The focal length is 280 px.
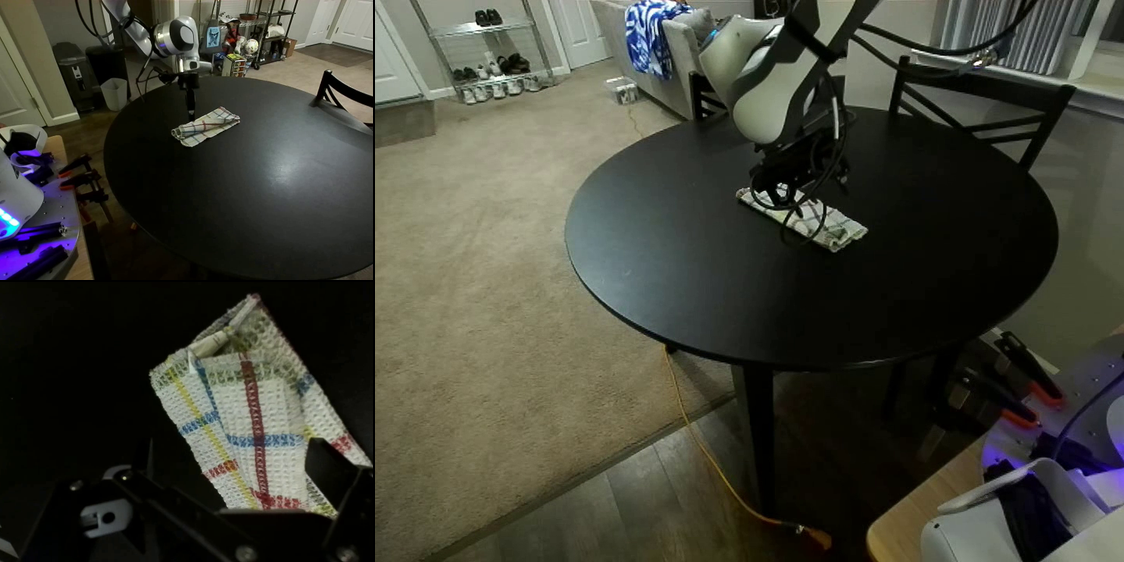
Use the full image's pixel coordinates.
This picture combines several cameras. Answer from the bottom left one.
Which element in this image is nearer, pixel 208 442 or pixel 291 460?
pixel 291 460

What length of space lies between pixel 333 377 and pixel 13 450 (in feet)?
1.399

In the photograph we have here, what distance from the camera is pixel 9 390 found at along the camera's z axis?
358mm

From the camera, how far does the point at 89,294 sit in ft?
0.797

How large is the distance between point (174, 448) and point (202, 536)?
0.617ft

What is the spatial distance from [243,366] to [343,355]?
59 millimetres

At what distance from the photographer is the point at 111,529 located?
0.376 feet

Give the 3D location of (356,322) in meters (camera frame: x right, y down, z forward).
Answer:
(0.096, -0.056, 0.164)

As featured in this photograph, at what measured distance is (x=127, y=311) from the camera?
231 mm

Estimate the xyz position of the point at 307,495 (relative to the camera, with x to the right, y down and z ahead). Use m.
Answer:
(0.090, 0.055, 0.214)

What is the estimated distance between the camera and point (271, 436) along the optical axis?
0.658 feet

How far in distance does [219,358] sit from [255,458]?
0.079 m

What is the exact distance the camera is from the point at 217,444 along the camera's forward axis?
238 mm

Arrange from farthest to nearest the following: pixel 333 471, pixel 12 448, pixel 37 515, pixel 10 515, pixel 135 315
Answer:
pixel 10 515
pixel 37 515
pixel 12 448
pixel 135 315
pixel 333 471

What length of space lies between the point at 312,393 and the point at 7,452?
432 millimetres

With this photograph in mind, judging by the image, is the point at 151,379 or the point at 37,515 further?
the point at 37,515

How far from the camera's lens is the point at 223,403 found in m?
0.206

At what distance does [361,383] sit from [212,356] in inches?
3.73

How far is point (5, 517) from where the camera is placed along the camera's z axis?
535mm

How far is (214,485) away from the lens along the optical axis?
0.838ft

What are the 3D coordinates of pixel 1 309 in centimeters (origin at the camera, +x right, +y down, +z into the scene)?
(-20.2, -12.3, 30.5)

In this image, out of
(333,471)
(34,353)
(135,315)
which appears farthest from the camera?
(34,353)
